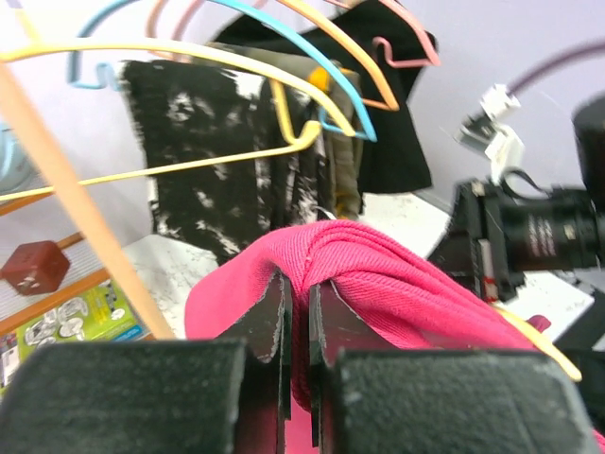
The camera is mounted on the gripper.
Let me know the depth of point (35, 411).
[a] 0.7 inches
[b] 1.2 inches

[b]

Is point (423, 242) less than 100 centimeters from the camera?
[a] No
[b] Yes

[b]

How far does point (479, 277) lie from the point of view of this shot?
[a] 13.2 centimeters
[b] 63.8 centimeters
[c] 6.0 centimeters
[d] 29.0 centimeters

[d]

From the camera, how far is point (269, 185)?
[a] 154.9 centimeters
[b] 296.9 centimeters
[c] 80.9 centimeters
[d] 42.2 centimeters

[d]

